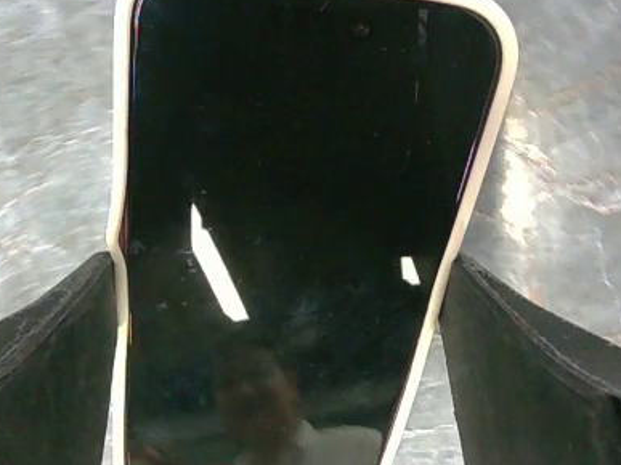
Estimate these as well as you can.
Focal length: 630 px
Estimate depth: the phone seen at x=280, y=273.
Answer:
Close to 0.139 metres.
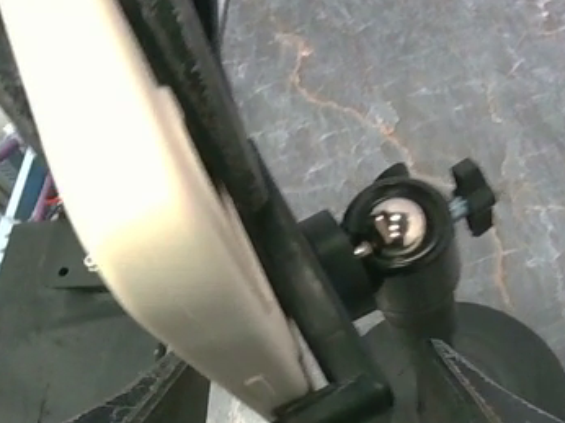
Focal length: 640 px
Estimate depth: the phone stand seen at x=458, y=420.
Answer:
Close to 0.107 metres.
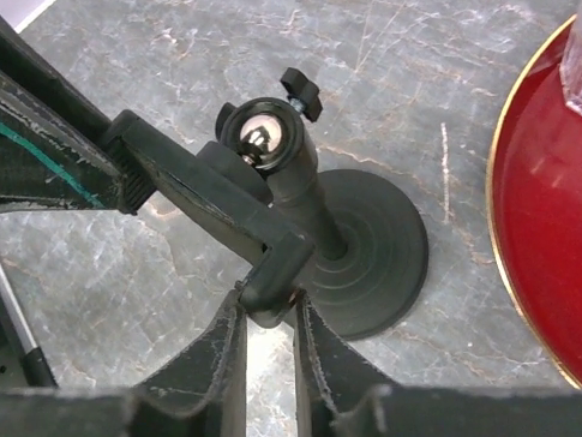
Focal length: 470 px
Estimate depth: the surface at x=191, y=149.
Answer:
Close to 0.363 metres.
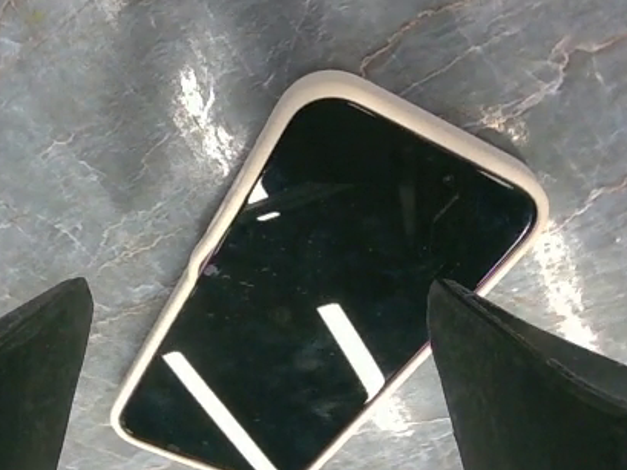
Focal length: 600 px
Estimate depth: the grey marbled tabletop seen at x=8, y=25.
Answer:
Close to 0.134 metres.
